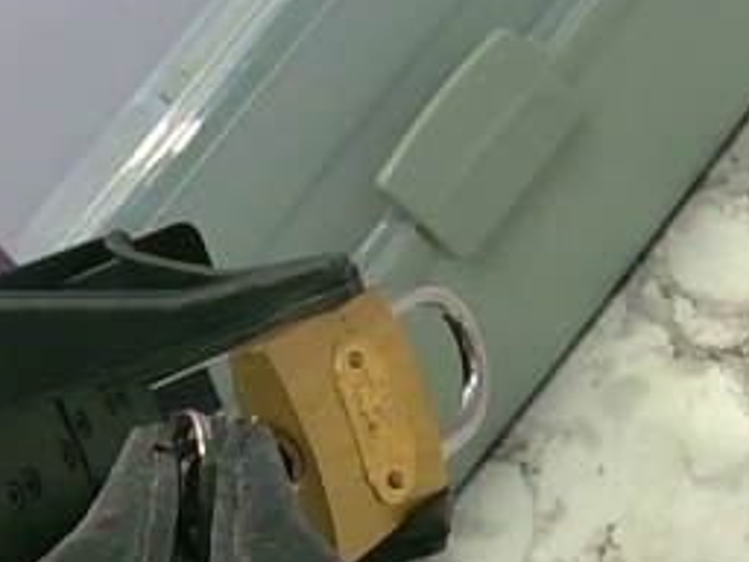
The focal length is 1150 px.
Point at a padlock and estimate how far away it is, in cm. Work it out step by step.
Location: (340, 387)
Endpoints: (324, 315), (440, 494)
Size in pixels = sqrt((440 - 324)**2 + (494 - 315)**2) = 213 px
Actual size ~ 3.4 cm
Depth = focal length * actual size / size in pixels = 1150 * 3.4 / 213 = 18.4 cm
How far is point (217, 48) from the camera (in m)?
0.530
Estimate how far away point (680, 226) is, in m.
0.540
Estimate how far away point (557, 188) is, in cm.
51.0
